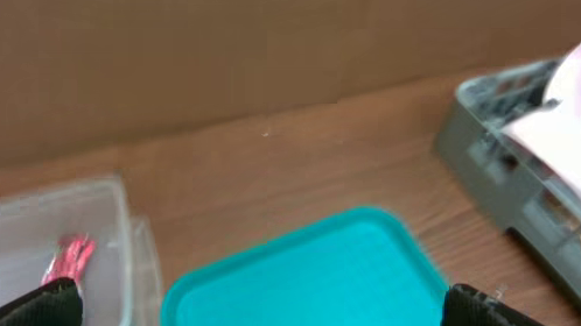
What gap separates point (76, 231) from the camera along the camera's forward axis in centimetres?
44.8

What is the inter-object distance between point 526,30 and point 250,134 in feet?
1.632

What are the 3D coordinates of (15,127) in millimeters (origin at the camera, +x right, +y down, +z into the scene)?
(-404, -52, 525)

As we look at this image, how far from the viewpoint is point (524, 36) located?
673mm

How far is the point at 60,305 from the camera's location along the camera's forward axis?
0.082 metres

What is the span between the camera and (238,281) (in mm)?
440

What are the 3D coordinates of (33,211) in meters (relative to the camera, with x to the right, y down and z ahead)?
(-0.286, 0.054, 0.398)

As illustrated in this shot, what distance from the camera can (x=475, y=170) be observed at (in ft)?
1.642

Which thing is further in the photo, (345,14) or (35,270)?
(345,14)

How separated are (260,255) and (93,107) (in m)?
0.326

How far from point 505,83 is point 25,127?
683 millimetres

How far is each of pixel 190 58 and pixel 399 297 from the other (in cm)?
40.1

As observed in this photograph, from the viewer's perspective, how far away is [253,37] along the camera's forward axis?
0.520 m

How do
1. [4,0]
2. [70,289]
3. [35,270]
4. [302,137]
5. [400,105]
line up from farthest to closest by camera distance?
[400,105] → [302,137] → [35,270] → [4,0] → [70,289]

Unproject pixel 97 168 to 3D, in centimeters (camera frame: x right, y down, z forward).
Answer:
(-29.6, 0.8, 56.0)

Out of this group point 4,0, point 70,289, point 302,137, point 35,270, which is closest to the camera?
point 70,289

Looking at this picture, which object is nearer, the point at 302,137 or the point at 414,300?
the point at 414,300

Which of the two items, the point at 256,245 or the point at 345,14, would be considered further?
the point at 345,14

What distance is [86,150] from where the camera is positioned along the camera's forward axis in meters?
0.582

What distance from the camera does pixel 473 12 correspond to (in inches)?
23.66

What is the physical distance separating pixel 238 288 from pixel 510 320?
39.1 centimetres

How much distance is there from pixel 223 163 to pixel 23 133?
0.302 meters

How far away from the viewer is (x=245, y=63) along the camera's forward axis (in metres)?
0.547
